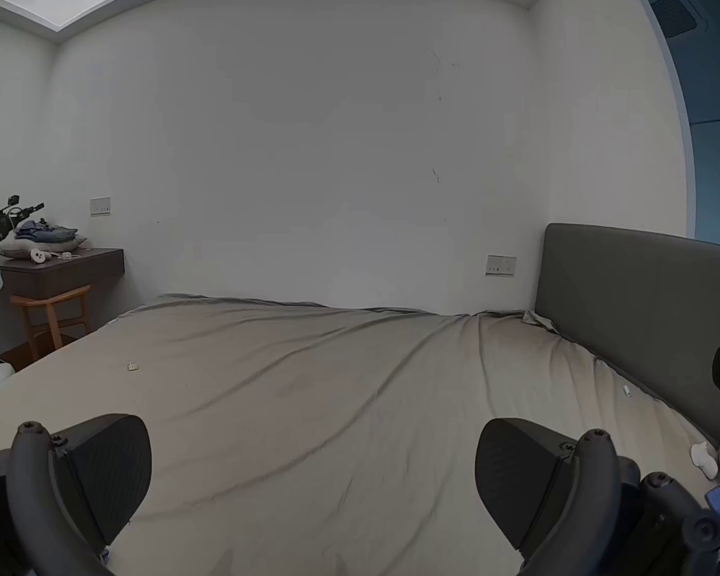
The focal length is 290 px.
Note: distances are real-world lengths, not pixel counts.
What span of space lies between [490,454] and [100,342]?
1116 millimetres

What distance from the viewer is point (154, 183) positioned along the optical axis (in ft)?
3.838

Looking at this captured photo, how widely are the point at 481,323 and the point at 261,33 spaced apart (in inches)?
70.04

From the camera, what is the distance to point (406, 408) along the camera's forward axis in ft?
2.152

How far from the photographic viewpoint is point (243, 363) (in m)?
0.770

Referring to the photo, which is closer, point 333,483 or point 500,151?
point 333,483

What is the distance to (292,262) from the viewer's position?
1.328m

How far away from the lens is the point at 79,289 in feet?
2.950

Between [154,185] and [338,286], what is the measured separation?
1.091 m

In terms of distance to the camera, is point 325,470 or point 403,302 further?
point 403,302

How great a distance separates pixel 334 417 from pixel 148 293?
132.0 cm

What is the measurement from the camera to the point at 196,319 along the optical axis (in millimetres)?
1026

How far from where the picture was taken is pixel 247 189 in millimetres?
1228

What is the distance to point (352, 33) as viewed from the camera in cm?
106.4

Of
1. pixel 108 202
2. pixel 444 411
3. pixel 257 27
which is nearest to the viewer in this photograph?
pixel 444 411

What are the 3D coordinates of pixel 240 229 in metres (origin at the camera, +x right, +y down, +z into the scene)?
(-0.558, -0.276, 1.271)

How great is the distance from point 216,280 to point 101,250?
0.703 m

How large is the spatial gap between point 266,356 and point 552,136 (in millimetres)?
1731

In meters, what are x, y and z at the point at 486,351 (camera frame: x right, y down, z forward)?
(0.464, 0.229, 0.990)

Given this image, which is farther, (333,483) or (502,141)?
(502,141)

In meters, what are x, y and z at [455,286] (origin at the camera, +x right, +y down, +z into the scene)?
(0.474, -0.003, 1.411)

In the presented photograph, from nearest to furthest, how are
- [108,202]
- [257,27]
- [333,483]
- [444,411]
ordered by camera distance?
[333,483] → [444,411] → [257,27] → [108,202]

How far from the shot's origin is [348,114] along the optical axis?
3.867ft
